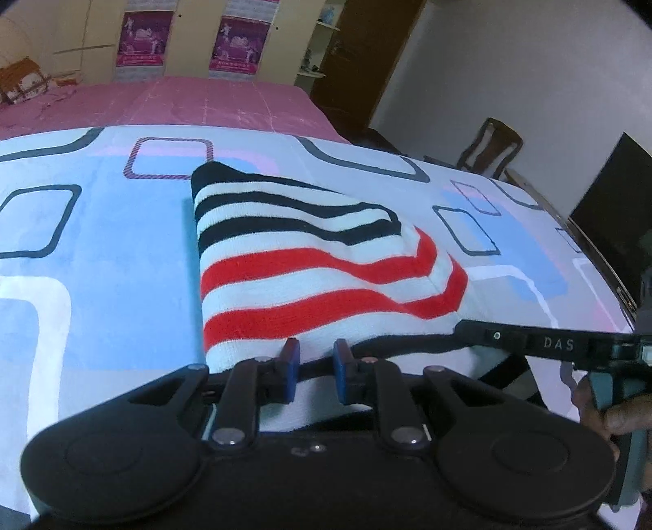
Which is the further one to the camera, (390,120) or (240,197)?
(390,120)

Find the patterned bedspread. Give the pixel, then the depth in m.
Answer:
(102,253), 0.183 m

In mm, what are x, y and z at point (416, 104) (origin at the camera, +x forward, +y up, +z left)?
(2619, 1790, -943)

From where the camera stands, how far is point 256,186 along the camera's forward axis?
22.2cm

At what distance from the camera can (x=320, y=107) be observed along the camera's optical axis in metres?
2.743

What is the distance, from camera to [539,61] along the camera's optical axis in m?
1.417

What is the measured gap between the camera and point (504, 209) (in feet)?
1.942

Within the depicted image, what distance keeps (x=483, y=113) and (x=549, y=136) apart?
633mm

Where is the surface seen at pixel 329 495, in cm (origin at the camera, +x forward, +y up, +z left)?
(4.7, -4.0, -0.1)

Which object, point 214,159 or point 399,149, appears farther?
point 399,149

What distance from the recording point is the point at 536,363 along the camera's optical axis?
27.0 centimetres

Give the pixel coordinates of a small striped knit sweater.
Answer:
(310, 269)

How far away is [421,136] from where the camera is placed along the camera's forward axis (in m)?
2.649

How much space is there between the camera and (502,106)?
1.839 m

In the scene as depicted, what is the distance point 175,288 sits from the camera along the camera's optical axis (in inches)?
7.37

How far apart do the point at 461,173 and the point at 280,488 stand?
749mm

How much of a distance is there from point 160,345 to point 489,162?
252.4 centimetres

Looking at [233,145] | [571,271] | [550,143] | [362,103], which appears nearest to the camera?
[233,145]

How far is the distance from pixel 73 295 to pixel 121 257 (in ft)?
0.159
